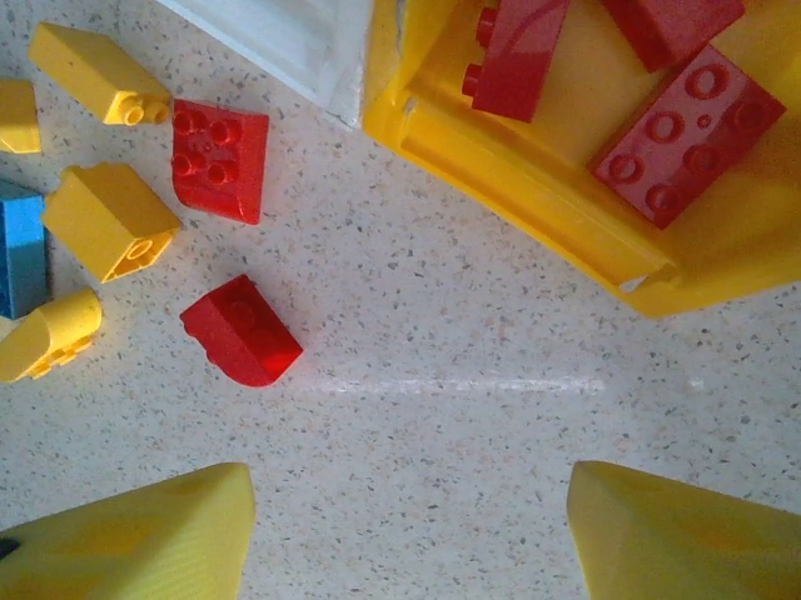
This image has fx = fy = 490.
Gripper's leading side when heading for the blue brick near x=23, y=265, camera view: left or right? Left.
Measuring the gap starting at the blue brick near x=23, y=265 and ending at the gripper, which direction would the ruler point, from the camera's view, left or right? Right.
